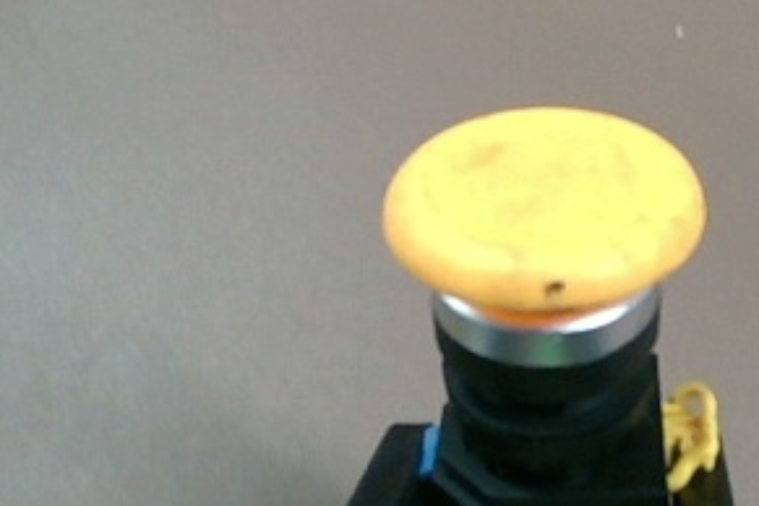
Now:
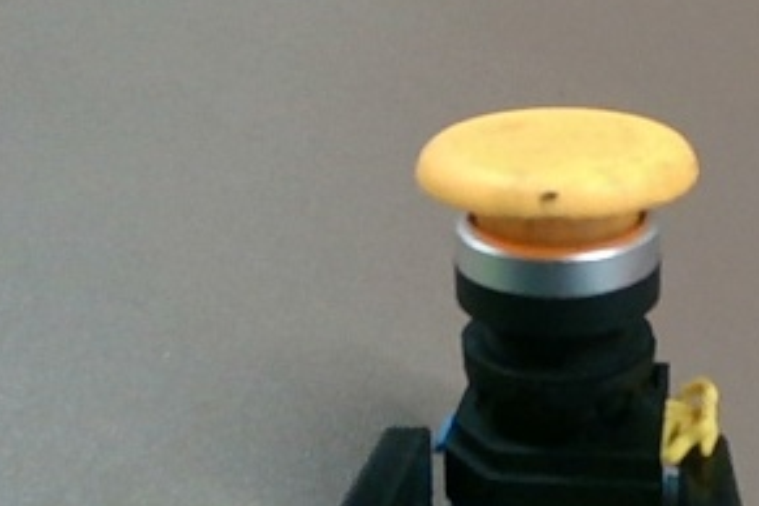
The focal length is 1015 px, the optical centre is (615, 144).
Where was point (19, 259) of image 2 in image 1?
out of view
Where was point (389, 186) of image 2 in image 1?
[304, 332]
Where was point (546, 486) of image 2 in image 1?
moved
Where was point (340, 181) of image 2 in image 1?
[261, 325]
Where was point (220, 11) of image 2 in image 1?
[157, 102]
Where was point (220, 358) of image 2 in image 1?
out of view
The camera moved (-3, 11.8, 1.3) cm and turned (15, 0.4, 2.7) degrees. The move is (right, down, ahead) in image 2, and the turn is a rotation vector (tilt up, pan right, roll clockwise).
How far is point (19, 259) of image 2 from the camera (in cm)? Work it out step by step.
In image 1: out of view, so can't triangulate
Depth by eye ≈ 22.2 cm
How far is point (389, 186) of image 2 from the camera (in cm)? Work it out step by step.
In image 1: (304, 332)
Lens distortion: small
Without the rotation = (304, 332) rotated by (-15, -0.4, -2.7) degrees = (284, 645)
Parallax in y = 645 − 186 = 459 px
Pixels from centre = 645 − 144 = 501 px
Depth = (focal length × move down − pixels from centre × move ahead) / parallax = (1015 × 11.8 − 501 × 1.3) / 459 = (11977 − 651.3) / 459 = 11325.7 / 459 = 24.7 cm
